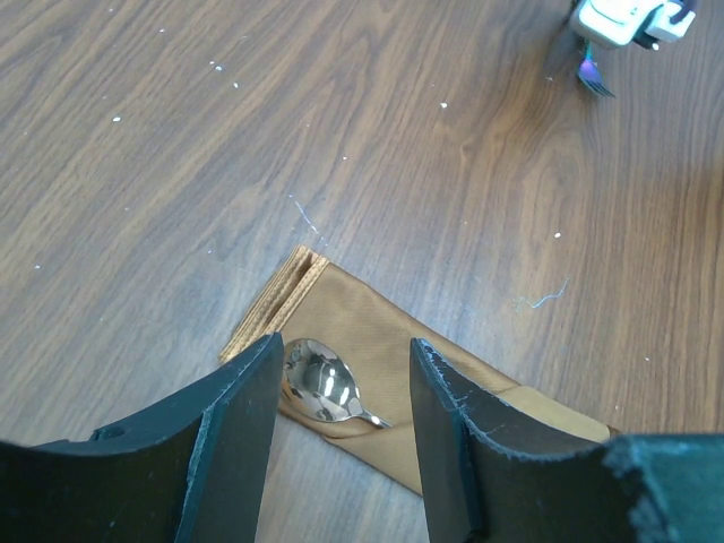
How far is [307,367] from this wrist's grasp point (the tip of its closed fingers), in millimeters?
98

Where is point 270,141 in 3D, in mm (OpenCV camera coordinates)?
(-70, -95, 315)

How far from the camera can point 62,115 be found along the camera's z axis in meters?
0.286

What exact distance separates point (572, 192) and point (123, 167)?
33.8 centimetres

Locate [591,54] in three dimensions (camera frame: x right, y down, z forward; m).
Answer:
(0.220, -0.218, 0.432)

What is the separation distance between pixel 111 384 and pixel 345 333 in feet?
0.433

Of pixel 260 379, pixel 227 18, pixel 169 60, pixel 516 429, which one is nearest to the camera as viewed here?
pixel 516 429

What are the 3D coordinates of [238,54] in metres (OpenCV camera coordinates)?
(-0.101, -0.169, 0.335)

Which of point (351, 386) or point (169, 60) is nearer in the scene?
point (351, 386)

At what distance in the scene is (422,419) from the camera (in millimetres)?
115

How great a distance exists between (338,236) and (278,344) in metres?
0.168

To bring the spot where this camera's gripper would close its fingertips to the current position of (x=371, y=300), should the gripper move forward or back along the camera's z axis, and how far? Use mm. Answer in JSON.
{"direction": "forward", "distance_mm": 127}

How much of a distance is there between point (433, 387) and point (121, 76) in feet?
1.066

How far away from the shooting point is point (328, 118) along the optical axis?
33.4 centimetres

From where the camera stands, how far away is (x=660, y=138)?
41.4 cm

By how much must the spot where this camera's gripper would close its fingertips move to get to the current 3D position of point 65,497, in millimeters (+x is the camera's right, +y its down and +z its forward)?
(-24, -1, -103)

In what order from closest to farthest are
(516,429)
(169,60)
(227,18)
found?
(516,429)
(169,60)
(227,18)

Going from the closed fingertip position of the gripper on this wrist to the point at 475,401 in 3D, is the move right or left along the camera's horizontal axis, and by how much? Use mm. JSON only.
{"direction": "right", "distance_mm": 30}

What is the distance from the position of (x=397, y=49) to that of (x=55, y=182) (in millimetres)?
278

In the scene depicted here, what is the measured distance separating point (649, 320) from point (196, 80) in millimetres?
385

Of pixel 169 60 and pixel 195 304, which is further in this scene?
pixel 169 60

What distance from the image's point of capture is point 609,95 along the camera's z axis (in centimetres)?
41.7

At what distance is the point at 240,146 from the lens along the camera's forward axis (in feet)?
1.010

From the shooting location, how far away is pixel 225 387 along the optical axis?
3.84 inches

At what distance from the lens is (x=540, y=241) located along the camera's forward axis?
1.110 feet

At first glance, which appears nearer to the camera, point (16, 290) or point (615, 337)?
point (16, 290)

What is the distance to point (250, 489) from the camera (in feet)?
0.349
